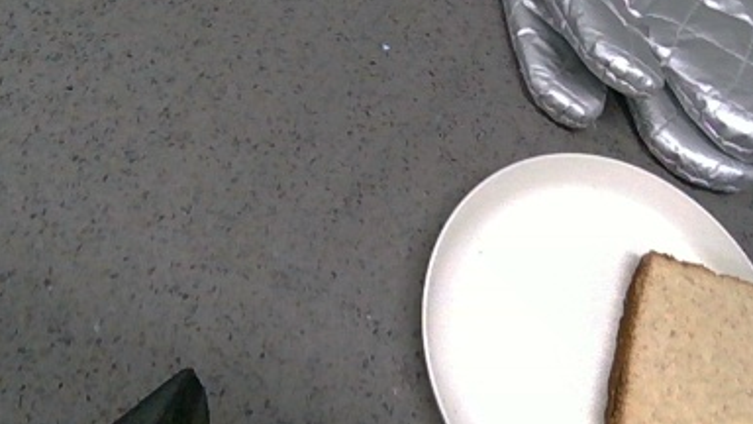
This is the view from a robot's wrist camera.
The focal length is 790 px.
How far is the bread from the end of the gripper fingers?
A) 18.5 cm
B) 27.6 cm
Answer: B
